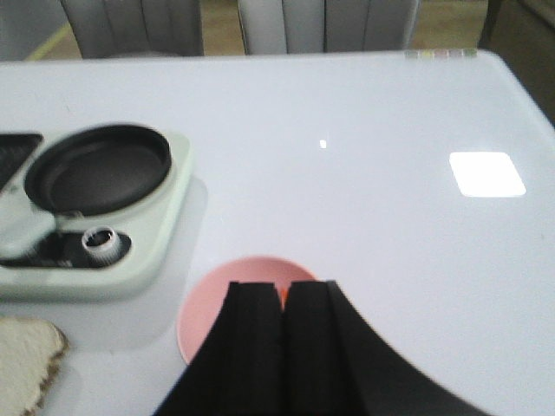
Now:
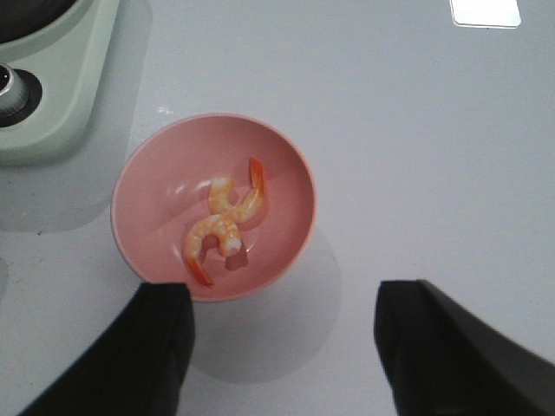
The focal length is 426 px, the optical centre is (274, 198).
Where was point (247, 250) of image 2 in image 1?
hidden
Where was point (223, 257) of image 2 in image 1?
hidden
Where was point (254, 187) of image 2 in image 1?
hidden
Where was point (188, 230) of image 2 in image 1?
hidden
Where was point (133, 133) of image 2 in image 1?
[189, 277]
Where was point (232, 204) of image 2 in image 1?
hidden
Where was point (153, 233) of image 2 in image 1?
hidden
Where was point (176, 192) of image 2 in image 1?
hidden
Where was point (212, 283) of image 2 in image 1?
hidden
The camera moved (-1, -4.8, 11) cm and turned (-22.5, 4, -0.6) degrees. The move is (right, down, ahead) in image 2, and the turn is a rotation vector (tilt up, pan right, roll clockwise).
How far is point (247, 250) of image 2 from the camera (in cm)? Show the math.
Same point in image 1: hidden, so can't triangulate
Depth ≈ 31.5 cm
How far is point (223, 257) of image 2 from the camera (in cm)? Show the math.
Same point in image 1: hidden, so can't triangulate
Depth ≈ 31.2 cm
